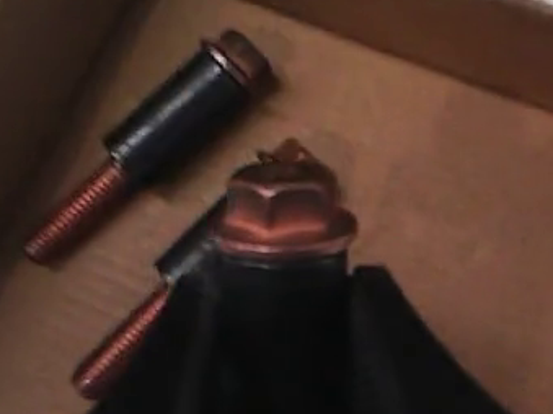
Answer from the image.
- What's the camera depth reading for pixel <335, 338>? Measure in m.
- 0.109 metres.
- What is the depth value of the cardboard box at pixel <405, 22>? Measure in m.
- 0.172 metres.
- Give an estimate of the distance between pixel <335, 338> and the cardboard box at pixel <405, 22>. Measure in m.
- 0.087 metres.
- I'm checking: pixel <333, 259> further than 0.047 metres from the camera?
- Yes.
- Can you measure pixel <362, 405> to pixel <333, 259>? Measure in m.
- 0.020 metres.
- Where along the depth axis is pixel <542, 224>, counting from the camera? Measure in m.
- 0.185 metres.
- Which sits further from the lens, pixel <307, 300> or pixel <59, 331>?
- Pixel <59, 331>.
